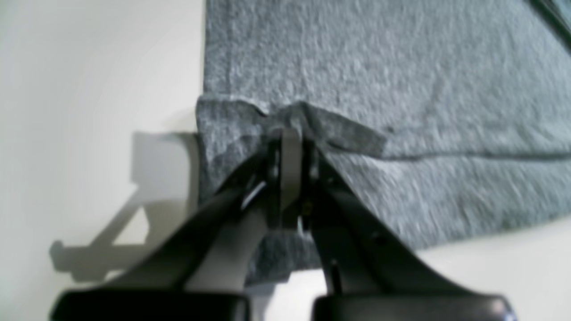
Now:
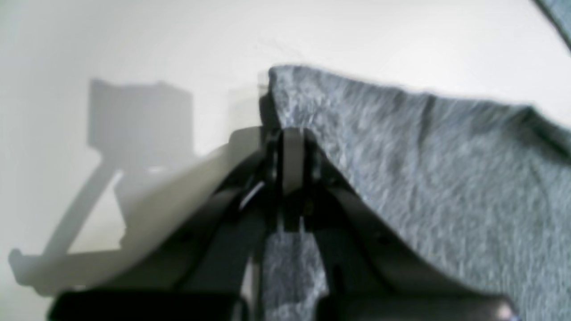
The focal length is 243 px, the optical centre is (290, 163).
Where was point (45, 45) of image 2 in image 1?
[139, 21]
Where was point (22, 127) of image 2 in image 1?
[124, 67]
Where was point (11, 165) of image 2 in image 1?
[116, 89]
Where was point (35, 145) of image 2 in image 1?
[131, 78]
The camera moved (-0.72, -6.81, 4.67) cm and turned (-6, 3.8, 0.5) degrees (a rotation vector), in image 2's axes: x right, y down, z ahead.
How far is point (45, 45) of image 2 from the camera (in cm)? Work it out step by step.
Match in image 1: (139, 21)
Lens distortion: too large to triangulate
Depth by eye: about 11.6 cm
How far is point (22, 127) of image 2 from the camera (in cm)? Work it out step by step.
Match in image 1: (124, 67)
Lens distortion: too large to triangulate
Depth by eye: about 10.8 cm
